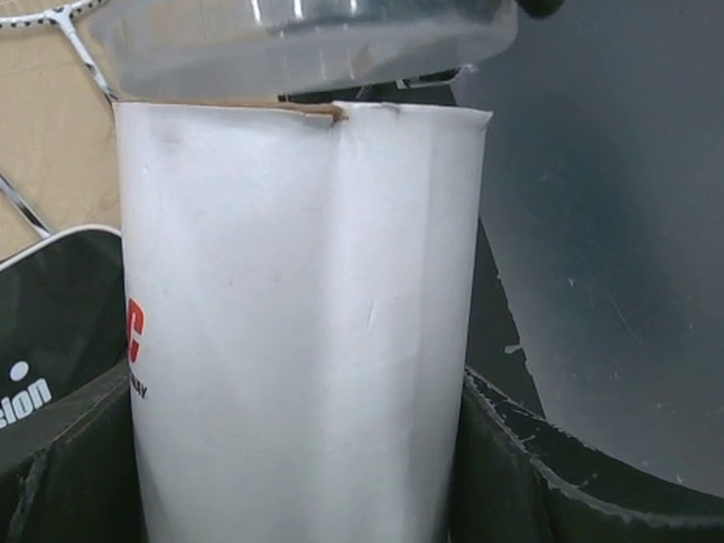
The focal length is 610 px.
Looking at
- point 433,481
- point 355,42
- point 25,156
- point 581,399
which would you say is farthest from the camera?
point 25,156

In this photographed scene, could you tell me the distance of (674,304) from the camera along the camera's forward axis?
40.6 centimetres

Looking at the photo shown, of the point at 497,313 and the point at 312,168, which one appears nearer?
the point at 312,168

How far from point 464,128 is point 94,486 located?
82 mm

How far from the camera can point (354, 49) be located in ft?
0.232

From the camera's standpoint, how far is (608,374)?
0.380m

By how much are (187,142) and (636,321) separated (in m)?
0.381

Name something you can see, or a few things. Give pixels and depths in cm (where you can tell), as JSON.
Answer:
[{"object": "tube", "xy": [301, 360], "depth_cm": 8.2}, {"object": "clear plastic lid", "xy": [301, 17]}]

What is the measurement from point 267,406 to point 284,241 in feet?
0.077

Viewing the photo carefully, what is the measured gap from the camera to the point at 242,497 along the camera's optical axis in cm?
8.7

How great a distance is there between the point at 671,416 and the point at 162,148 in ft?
1.242

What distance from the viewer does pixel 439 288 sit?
0.090 m

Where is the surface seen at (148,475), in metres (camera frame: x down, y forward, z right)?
(0.034, 0.099, -0.036)

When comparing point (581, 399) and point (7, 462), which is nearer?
point (7, 462)

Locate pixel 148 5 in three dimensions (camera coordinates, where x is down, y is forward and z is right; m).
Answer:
(-0.033, 0.073, -0.026)

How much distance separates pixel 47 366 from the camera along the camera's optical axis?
314 mm

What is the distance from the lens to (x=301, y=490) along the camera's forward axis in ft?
0.284

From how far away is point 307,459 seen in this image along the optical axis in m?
0.086
